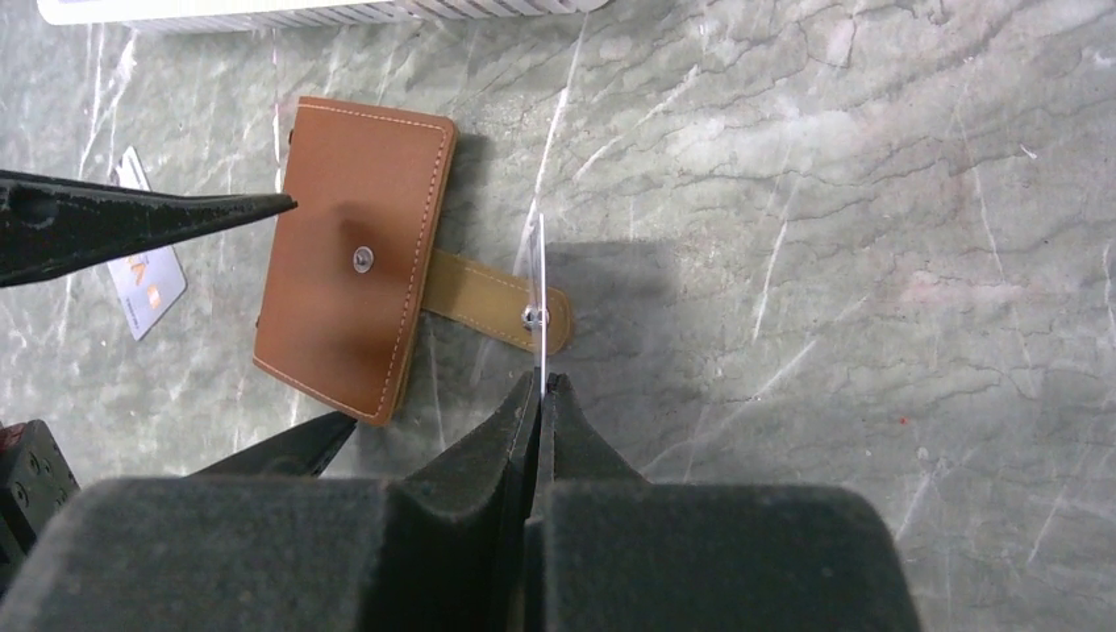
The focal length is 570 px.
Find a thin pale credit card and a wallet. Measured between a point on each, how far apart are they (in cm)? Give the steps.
Thin pale credit card: at (149, 279), depth: about 28.3 cm
Wallet: at (358, 270), depth: about 19.7 cm
Gap across the image: about 13.7 cm
Depth gap = 28.3 - 19.7 = 8.6 cm
Total distance = sqrt(gap across the image^2 + depth gap^2) = sqrt(13.7^2 + 8.6^2) = 16.2 cm
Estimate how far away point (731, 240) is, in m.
0.15
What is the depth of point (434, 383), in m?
0.20
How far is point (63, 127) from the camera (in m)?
0.32
